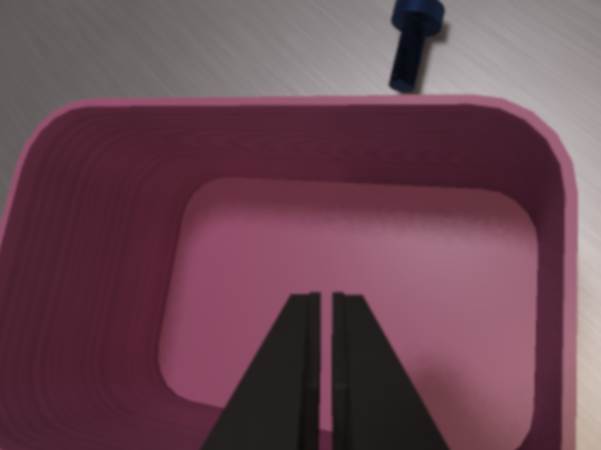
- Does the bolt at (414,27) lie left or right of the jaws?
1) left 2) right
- 2) right
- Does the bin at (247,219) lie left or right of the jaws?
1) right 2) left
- 2) left
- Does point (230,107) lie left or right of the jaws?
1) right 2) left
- 2) left
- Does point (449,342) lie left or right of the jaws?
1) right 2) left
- 1) right
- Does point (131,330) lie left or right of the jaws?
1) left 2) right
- 1) left
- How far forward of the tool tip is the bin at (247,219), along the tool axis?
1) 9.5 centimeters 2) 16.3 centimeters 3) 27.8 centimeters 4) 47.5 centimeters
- 1) 9.5 centimeters
